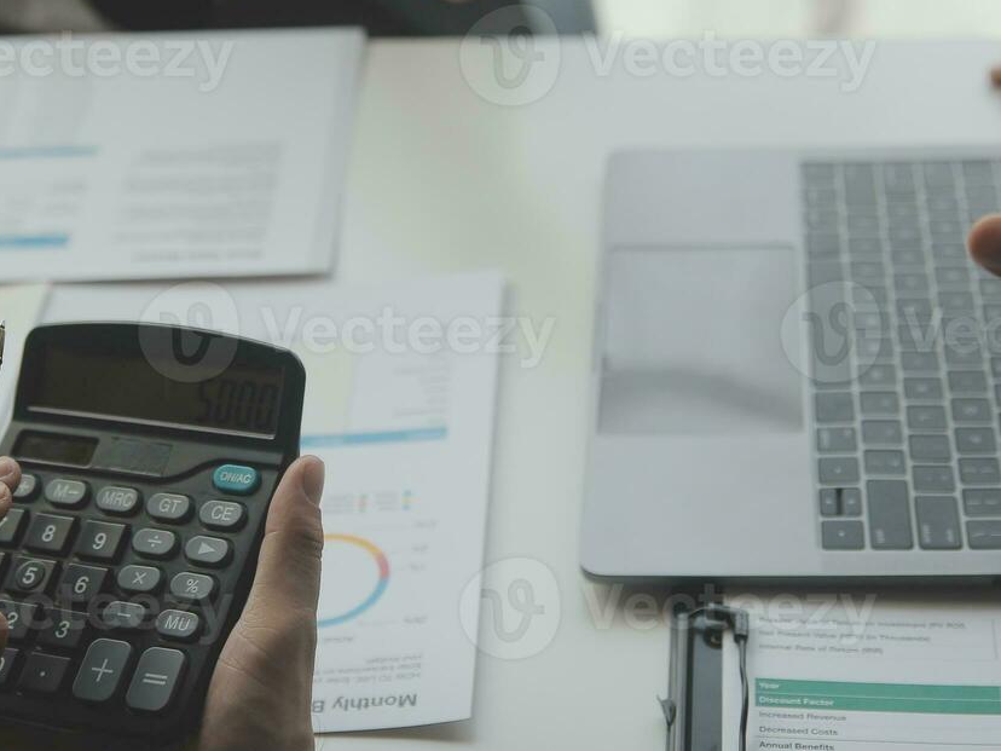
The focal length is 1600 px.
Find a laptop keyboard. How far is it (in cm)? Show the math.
Pixel: (926, 368)
Opposite edges: (877, 162), (972, 549)
Apparent span = √((972 − 877)² + (549 − 162)²) = 398 px
Actual span ≈ 16.2 cm
Distance from the camera = focal length × actual span / apparent span = 1600 × 16.2 / 398 = 65.1 cm
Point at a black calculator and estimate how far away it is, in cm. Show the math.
Pixel: (131, 520)
Opposite edges: (59, 727), (191, 329)
Apparent span = √((191 − 59)² + (727 − 329)²) = 419 px
Actual span ≈ 14.8 cm
Distance from the camera = focal length × actual span / apparent span = 1600 × 14.8 / 419 = 56.5 cm
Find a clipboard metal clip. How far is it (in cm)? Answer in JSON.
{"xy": [704, 712], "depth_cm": 56.1}
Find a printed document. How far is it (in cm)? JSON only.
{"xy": [64, 159], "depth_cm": 78.4}
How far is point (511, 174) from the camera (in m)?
0.78
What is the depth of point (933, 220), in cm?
71.9
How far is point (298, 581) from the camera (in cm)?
53.9
